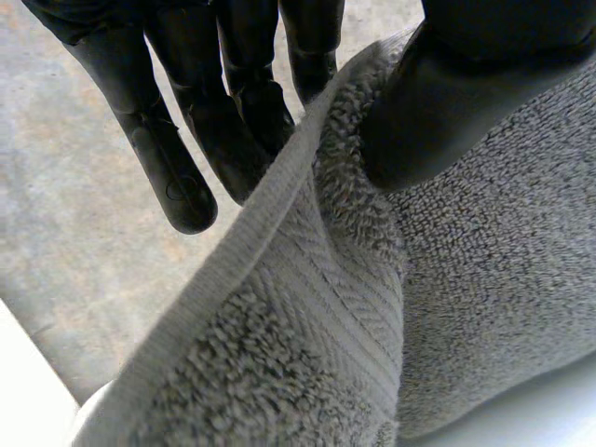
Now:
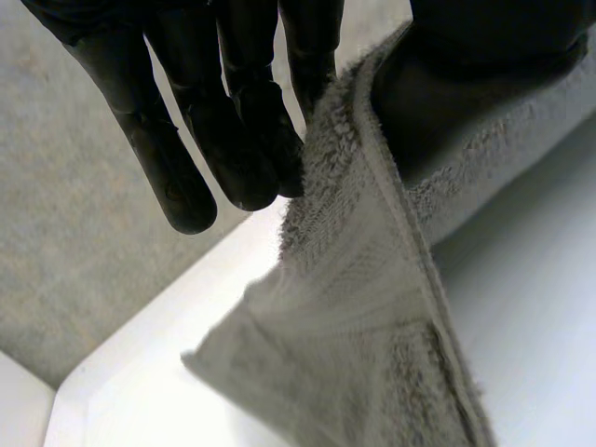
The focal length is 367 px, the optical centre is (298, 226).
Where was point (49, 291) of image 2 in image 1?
[98, 308]
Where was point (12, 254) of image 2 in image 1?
[76, 268]
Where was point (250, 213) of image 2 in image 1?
hidden
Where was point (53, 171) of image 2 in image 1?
[129, 199]
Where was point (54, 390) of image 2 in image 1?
[78, 406]
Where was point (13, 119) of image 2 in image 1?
[107, 149]
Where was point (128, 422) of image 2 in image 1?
out of view
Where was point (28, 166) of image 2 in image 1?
[109, 191]
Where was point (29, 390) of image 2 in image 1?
[58, 401]
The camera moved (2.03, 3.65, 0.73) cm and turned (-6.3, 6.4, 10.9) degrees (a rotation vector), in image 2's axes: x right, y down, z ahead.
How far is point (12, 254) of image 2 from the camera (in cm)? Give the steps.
Same point in image 1: (76, 268)
Lens distortion: small
Corrected for the turn = (76, 268) rotated by (6.3, -6.4, -10.9) degrees = (29, 277)
Disparity in y = 277 - 254 = 23 px
Pixels from centre = 277 - 226 = 51 px
Depth = (focal length * move down - pixels from centre * move ahead) / disparity = (367 * 3.65 - 51 * 0.73) / 23 = (1339.55 - 37.23) / 23 = 1302.32 / 23 = 56.6 cm
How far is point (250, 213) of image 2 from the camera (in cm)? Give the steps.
Same point in image 1: hidden, so can't triangulate
Estimated depth: about 72.5 cm
